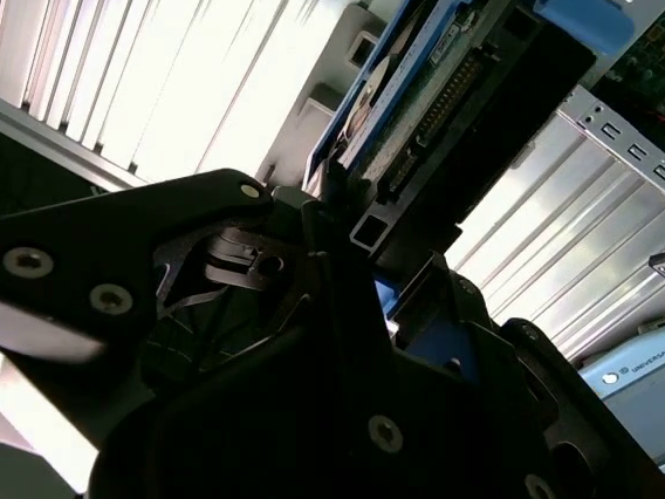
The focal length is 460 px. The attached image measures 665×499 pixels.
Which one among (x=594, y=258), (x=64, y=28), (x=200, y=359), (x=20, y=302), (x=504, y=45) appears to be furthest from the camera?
(x=200, y=359)

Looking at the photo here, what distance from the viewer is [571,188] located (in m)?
0.465

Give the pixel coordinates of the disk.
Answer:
[427,90]

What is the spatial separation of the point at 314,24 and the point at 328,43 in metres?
0.021

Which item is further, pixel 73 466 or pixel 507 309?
pixel 507 309

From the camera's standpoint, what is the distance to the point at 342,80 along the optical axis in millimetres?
420

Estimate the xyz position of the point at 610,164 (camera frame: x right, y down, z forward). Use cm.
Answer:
(27.2, -8.3, 44.8)

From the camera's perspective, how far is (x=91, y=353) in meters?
0.065

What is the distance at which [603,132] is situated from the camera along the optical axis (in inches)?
10.35

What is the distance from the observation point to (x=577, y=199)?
471 mm

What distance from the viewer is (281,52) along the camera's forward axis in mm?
420

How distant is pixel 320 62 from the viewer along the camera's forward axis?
415 mm

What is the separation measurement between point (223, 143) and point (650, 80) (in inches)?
15.49

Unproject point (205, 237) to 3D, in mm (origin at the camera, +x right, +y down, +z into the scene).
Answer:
(-27, -3, 98)

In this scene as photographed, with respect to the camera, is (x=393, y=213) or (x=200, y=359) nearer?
(x=393, y=213)

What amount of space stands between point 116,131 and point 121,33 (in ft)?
0.323

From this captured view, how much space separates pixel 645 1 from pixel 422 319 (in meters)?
0.236

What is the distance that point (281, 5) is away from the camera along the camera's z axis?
1.309ft
